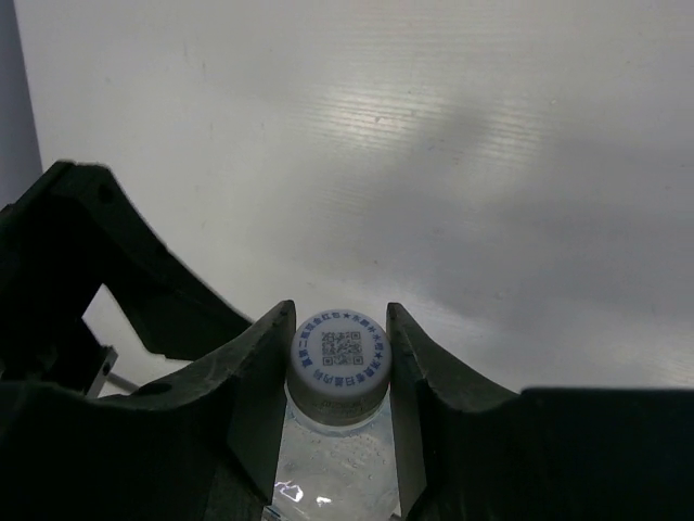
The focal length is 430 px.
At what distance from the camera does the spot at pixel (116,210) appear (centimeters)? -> 15.3 centimeters
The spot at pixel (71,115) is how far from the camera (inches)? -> 19.9 inches
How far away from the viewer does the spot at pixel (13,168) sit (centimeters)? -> 58.2 centimeters
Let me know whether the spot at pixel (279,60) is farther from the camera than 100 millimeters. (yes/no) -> yes
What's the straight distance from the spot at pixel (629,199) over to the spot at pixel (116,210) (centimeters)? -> 29.4 centimeters
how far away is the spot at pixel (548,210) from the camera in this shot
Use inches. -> 11.8 inches
